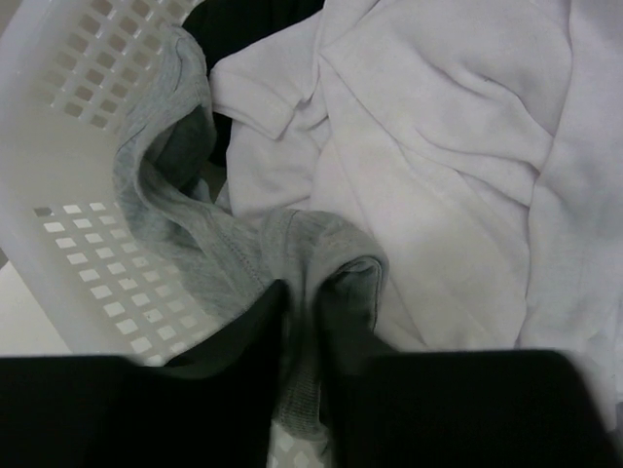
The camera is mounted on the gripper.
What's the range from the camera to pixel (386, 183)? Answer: Estimated at 6.3 in.
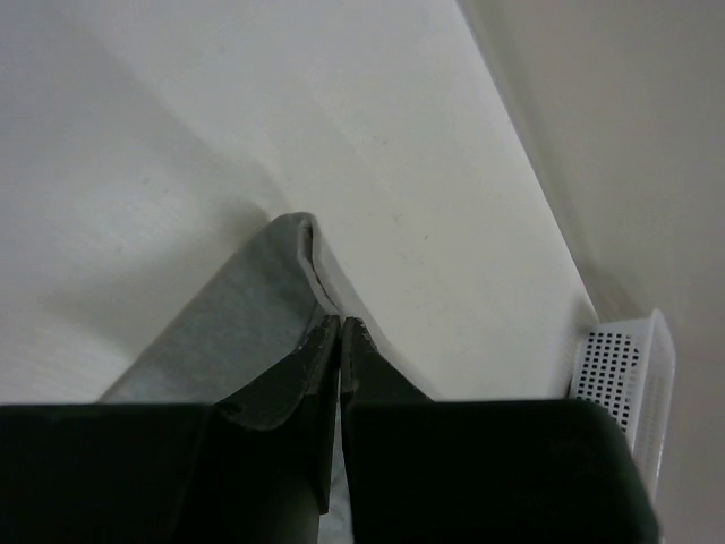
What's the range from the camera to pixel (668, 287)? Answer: Estimated at 26.3 in.
